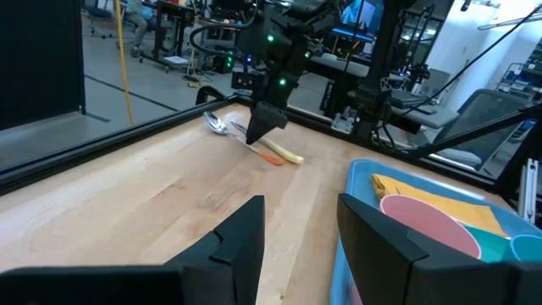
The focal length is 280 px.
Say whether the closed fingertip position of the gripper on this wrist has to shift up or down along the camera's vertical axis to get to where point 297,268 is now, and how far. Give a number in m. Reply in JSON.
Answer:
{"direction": "down", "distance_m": 0.105}

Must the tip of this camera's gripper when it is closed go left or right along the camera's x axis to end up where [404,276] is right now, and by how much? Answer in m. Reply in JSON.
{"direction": "right", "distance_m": 0.019}

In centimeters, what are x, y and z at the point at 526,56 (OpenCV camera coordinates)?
(337.2, -132.1, 362.1)

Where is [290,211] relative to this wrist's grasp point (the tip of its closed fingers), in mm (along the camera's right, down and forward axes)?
(14, 61, 281)

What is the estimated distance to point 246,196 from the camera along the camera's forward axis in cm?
39.6

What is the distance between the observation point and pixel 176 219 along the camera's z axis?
319mm

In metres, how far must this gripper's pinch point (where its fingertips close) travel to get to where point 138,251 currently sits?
0.227

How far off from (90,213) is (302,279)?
0.784 ft

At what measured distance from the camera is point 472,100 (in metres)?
1.759

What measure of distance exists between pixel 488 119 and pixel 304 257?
180.6cm

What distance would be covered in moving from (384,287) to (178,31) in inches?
170.94

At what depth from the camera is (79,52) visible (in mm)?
2208

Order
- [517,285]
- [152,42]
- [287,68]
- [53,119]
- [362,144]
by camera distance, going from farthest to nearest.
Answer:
1. [152,42]
2. [53,119]
3. [362,144]
4. [287,68]
5. [517,285]

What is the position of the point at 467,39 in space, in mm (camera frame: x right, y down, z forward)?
(2886, -1729, 4040)

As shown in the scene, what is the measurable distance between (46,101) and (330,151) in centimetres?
233.7

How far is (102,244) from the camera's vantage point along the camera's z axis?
0.264m

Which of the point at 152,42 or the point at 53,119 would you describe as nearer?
the point at 53,119

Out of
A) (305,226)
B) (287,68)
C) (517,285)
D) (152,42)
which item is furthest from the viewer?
(152,42)

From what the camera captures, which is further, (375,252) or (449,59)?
(449,59)

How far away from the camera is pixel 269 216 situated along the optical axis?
36.9 centimetres

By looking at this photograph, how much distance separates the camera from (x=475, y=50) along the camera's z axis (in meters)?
4.024

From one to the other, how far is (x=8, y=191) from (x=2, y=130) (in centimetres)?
212.2

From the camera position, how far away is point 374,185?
20.34 inches

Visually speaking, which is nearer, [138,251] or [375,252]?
[375,252]

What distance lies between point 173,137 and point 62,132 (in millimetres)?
1966

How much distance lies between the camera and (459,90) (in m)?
4.103

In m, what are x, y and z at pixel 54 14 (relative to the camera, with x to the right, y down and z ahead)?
(-1.568, -1.008, 1.945)
